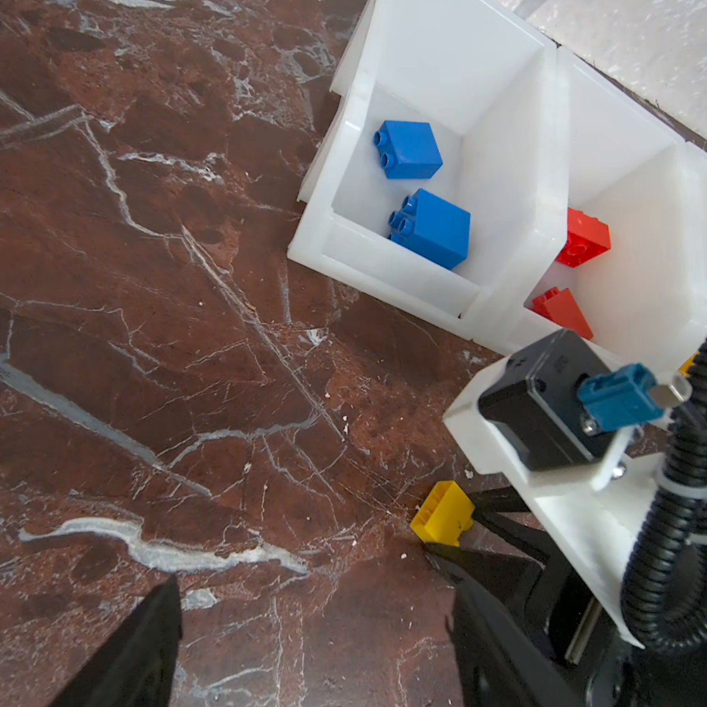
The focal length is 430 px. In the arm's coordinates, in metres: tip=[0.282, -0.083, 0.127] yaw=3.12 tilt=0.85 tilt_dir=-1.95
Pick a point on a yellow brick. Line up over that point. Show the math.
Yellow brick: pixel (442, 513)
Where the gripper would land: (216, 559)
Gap right in the picture ≈ 0.118 m
Gap up in the picture ≈ 0.019 m
Picture right, in the arm's axes = (cos(yaw), sin(yaw)) = (cos(3.12), sin(3.12)) = (-1.000, 0.022)
Picture up, in the arm's axes = (-sin(yaw), cos(yaw)) = (-0.022, -1.000)
Move = gap right × picture right + gap up × picture up = 0.118 × (-1.000, 0.022) + 0.019 × (-0.022, -1.000) = (-0.118, -0.016) m
New position = tip + move = (0.282, -0.083) + (-0.118, -0.016) = (0.164, -0.099) m
Distance to move = √((-0.118)² + (-0.016)²) = 0.119 m
Already lined up (within 0.02 m)? 0.119 ≥ 0.02, so no
